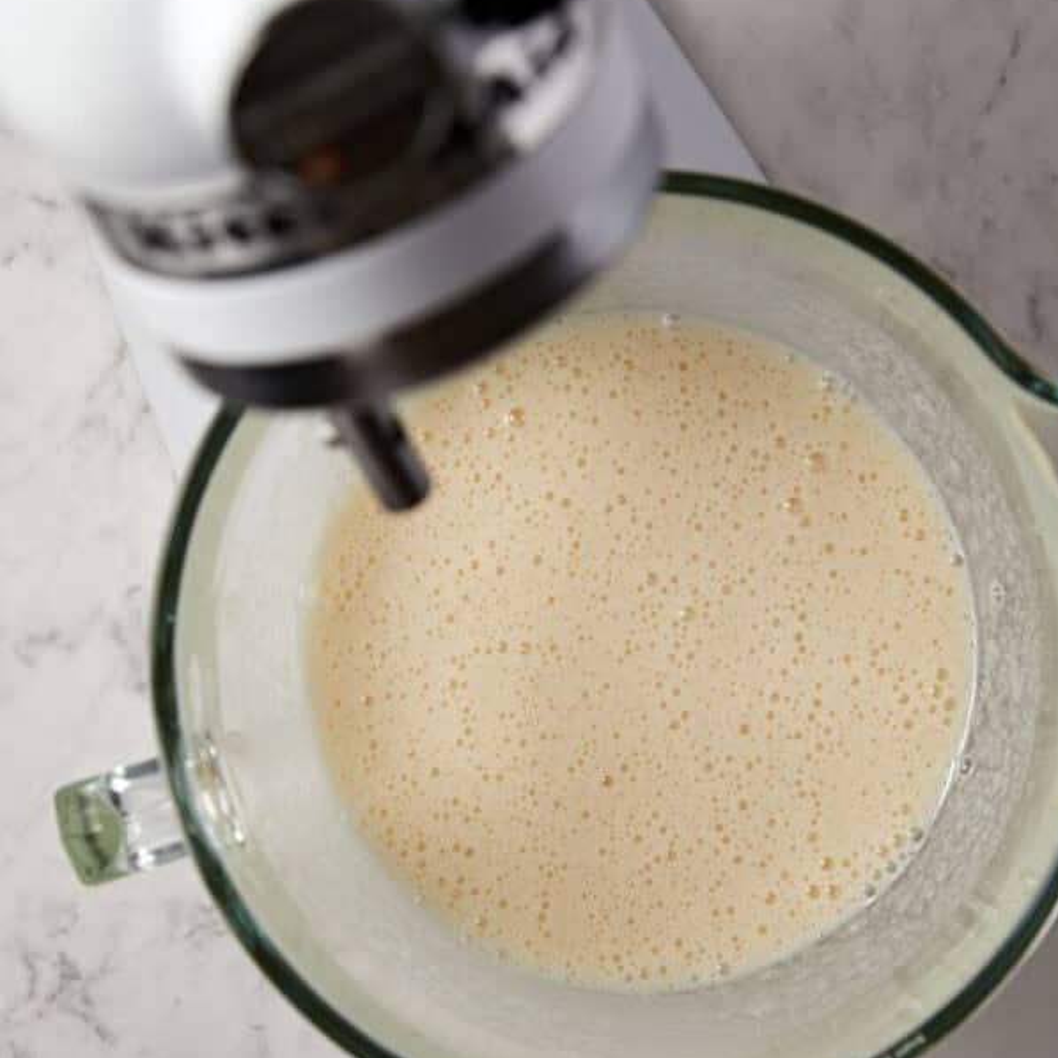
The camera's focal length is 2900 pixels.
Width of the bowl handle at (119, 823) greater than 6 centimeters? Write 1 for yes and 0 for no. 0
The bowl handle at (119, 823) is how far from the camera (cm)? 76.4 centimeters, roughly.
